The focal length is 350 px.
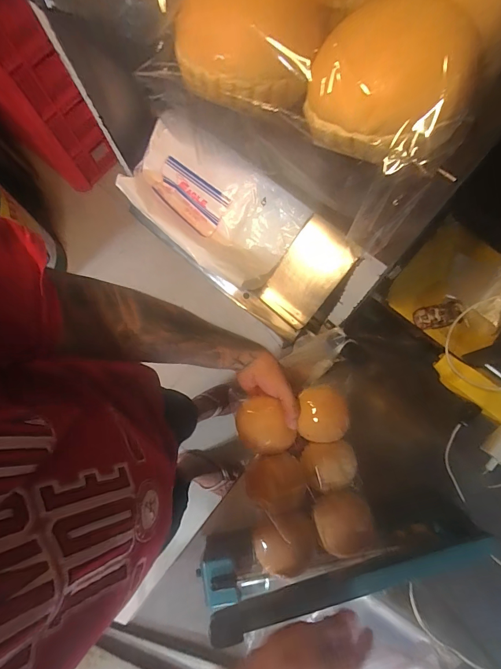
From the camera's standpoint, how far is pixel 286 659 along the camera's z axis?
381 mm

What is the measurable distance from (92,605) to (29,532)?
9.0 centimetres

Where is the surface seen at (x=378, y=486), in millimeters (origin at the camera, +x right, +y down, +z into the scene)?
(243, 288, 662)

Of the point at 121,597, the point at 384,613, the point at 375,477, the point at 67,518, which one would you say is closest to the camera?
the point at 67,518

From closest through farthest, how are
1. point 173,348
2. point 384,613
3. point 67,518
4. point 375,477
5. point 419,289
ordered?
point 67,518 < point 173,348 < point 419,289 < point 384,613 < point 375,477

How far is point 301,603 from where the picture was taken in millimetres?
442

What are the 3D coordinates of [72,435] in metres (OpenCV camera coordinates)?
(-0.168, 0.096, 0.335)

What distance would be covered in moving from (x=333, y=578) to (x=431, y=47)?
54.8cm

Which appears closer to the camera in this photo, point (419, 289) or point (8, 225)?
point (8, 225)

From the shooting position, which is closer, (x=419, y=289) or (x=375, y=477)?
(x=419, y=289)

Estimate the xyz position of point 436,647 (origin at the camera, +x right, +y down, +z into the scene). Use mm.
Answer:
(295, 498, 546)

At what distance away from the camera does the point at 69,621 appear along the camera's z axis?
0.270 meters

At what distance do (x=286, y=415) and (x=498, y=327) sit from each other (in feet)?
1.007

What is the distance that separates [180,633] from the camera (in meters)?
0.583

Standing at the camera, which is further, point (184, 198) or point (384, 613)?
point (184, 198)

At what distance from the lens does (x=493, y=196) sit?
0.591 meters

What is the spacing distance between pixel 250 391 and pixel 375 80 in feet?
1.457

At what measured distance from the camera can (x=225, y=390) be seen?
4.478ft

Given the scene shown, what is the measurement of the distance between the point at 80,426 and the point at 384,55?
0.368 meters

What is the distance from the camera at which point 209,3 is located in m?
0.222

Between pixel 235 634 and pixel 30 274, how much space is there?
18.16 inches

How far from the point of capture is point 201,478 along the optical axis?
1.267 meters

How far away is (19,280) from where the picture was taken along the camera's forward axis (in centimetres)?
29.5
